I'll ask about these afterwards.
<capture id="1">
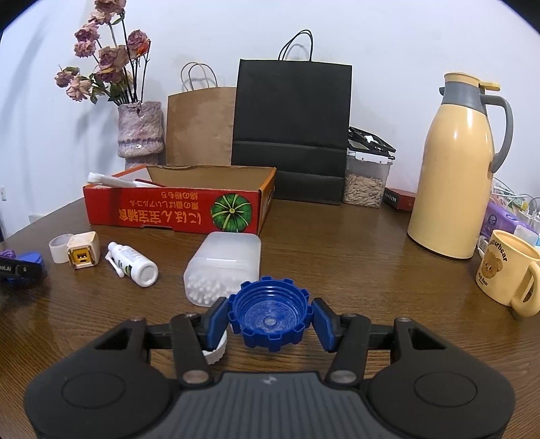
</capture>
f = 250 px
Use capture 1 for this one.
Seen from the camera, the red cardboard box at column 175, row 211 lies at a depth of 34.7 cm.
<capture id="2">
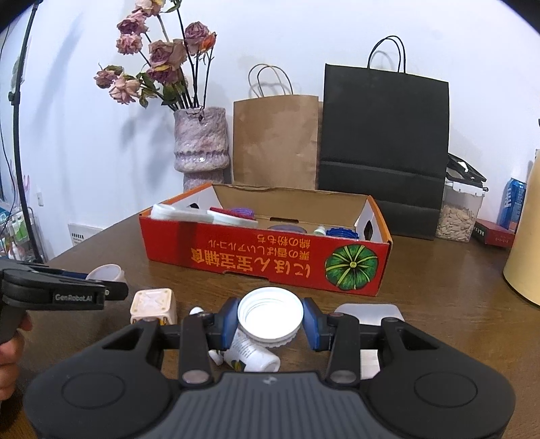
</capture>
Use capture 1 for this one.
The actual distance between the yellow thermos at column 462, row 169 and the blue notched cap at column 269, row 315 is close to 35.4 cm.
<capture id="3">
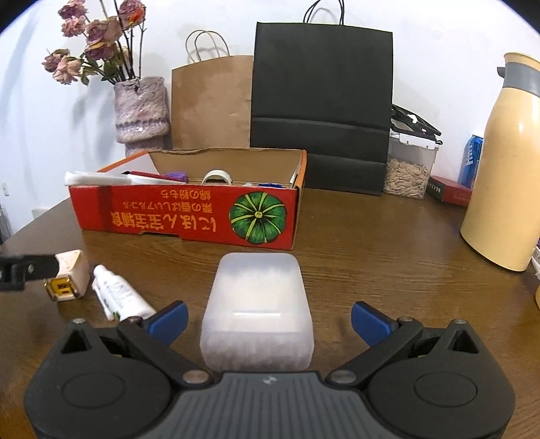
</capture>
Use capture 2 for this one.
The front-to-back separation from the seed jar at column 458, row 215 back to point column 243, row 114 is 11.7 cm.
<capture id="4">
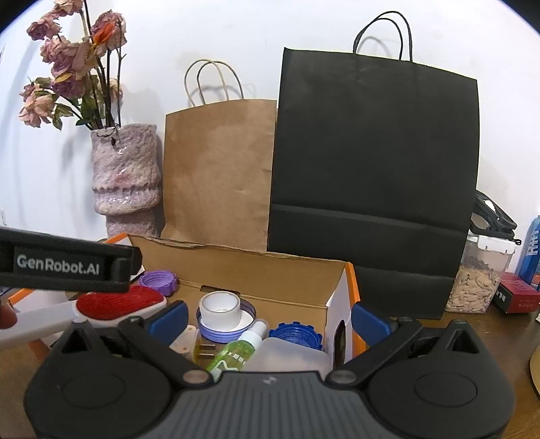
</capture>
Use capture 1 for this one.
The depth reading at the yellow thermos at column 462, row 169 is 28.2 cm.
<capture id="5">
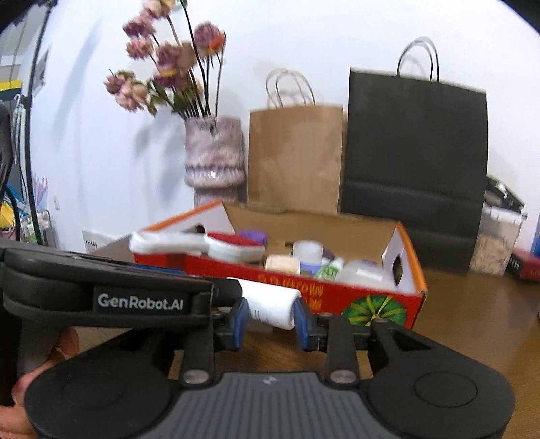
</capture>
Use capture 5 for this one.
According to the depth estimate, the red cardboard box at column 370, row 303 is 19.1 cm from the camera.
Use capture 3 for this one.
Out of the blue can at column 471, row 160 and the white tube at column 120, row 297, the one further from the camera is the blue can.
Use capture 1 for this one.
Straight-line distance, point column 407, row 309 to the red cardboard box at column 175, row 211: 32.7 cm.
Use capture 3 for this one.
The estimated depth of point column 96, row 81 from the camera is 49.4 cm.
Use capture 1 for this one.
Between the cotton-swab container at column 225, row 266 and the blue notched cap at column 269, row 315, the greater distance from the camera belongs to the cotton-swab container.
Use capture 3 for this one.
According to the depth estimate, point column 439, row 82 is 38.4 cm from the camera.
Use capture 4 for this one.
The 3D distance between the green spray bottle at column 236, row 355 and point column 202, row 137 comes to 30.0 cm.
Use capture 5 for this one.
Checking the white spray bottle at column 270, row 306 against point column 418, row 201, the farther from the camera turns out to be point column 418, row 201.
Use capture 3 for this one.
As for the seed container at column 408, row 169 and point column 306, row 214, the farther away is the seed container at column 408, row 169.
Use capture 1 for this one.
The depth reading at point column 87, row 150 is 67.7 cm.
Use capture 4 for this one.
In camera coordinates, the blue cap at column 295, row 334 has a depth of 23.5 cm.
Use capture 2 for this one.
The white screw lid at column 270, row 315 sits 13.3 cm from the camera.
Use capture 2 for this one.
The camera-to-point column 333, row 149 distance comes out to 43.5 cm.
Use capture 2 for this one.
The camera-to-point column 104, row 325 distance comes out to 21.5 cm.
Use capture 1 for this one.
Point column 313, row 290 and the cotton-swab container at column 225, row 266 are 9.9 cm apart.
